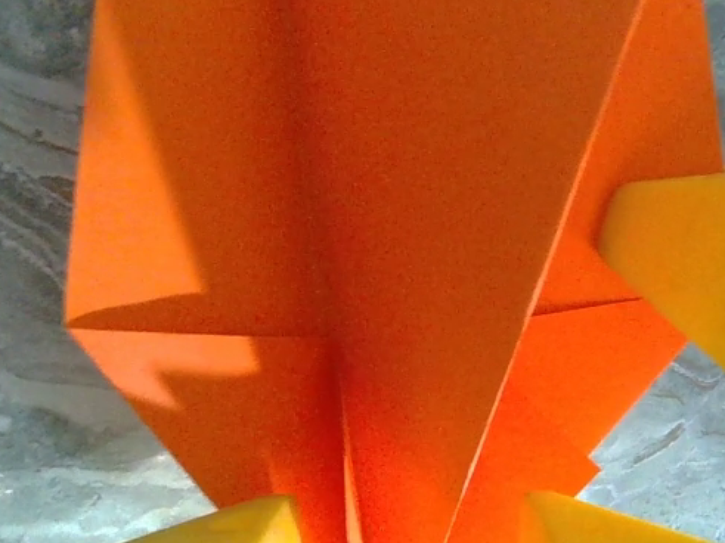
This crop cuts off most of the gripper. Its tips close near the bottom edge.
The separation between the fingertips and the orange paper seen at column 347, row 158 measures 2.3in.
